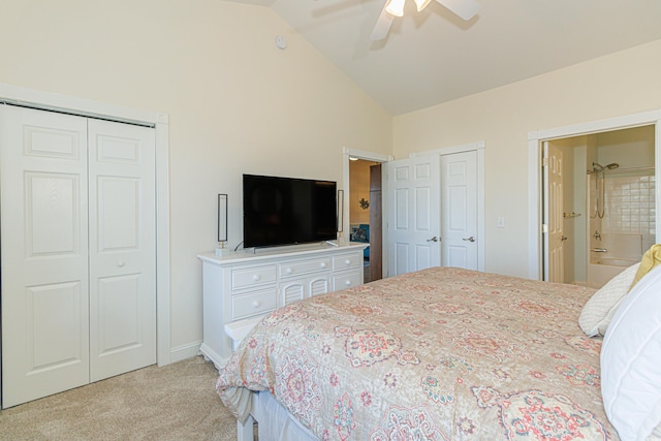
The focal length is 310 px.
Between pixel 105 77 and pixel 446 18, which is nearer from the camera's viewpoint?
pixel 105 77

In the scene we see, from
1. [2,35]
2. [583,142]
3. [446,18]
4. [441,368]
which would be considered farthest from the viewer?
[583,142]

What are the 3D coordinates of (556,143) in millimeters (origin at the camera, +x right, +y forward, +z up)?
(2582, 3555, 886)

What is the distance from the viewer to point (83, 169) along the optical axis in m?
2.22

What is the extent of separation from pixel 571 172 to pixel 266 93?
4.52 meters

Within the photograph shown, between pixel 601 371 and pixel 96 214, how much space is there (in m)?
2.87

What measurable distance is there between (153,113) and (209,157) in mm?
533

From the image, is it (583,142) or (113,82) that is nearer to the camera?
(113,82)

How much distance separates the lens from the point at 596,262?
4.76 metres

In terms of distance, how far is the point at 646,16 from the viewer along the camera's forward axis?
2389 mm

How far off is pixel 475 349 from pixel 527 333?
29cm

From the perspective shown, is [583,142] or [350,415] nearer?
[350,415]

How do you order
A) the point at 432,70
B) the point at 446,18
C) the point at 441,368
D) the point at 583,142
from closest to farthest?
1. the point at 441,368
2. the point at 446,18
3. the point at 432,70
4. the point at 583,142

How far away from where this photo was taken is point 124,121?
239cm

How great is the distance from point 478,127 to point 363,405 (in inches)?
140

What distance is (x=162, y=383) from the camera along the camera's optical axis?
2.25m

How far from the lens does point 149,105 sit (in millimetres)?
2459

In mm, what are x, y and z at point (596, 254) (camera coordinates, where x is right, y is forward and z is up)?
(4229, 4941, -542)

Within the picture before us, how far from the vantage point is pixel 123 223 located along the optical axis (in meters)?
2.41

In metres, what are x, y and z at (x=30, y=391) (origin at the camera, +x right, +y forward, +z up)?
(-1.98, 2.05, -1.13)

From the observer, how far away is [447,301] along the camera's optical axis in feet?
5.17

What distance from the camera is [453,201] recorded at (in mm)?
3906

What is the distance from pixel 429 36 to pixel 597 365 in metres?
3.10
